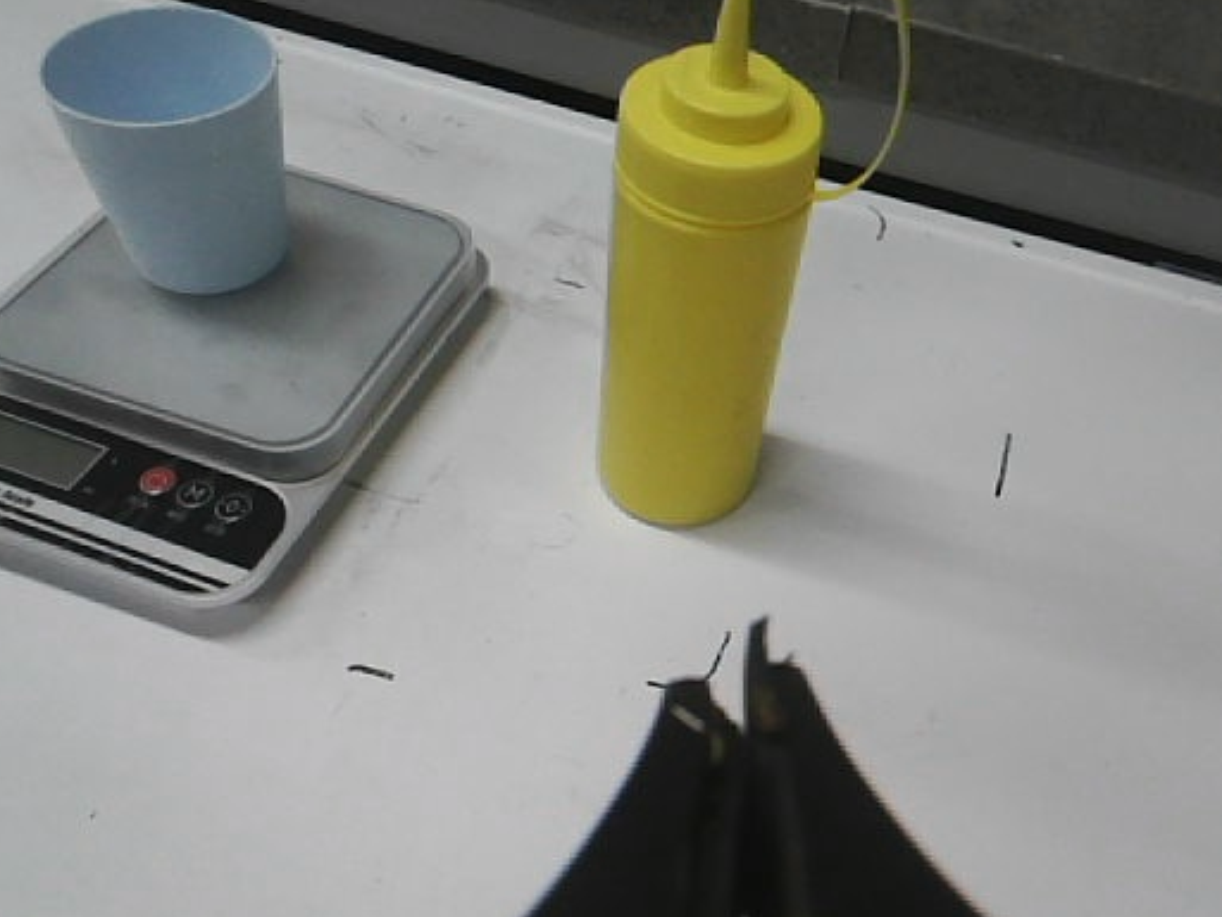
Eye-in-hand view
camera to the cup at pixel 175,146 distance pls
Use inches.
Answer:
about 15.3 inches
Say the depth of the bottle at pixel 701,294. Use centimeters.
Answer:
about 36.0 centimeters
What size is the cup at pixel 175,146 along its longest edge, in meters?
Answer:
about 0.101 meters
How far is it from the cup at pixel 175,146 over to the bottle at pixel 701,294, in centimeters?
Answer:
about 18.2 centimeters
